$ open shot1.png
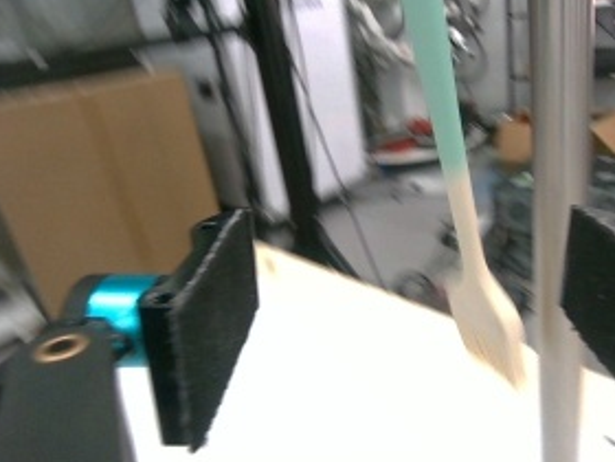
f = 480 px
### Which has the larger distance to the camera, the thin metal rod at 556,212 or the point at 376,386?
the point at 376,386

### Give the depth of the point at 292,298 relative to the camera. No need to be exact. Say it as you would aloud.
twenty-six inches

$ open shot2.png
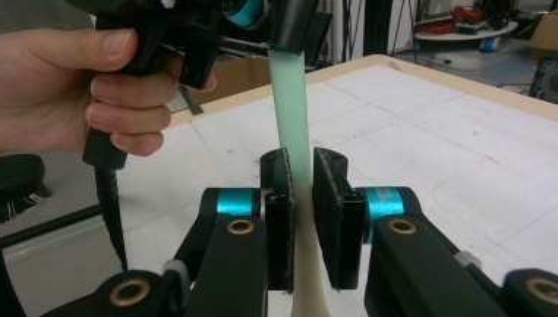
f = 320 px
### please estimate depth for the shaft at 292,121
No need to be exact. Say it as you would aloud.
four inches

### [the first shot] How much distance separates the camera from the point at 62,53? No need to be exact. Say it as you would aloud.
forty-six inches

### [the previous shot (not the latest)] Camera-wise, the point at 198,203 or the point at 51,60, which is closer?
the point at 51,60

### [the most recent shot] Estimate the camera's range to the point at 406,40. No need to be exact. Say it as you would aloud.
ninety-nine inches

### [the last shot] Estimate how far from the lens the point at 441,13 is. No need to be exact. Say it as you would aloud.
one hundred ten inches

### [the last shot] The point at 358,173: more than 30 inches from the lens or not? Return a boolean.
false

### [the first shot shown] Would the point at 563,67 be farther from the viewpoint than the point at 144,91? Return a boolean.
false

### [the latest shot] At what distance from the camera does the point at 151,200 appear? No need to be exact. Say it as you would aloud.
fourteen inches

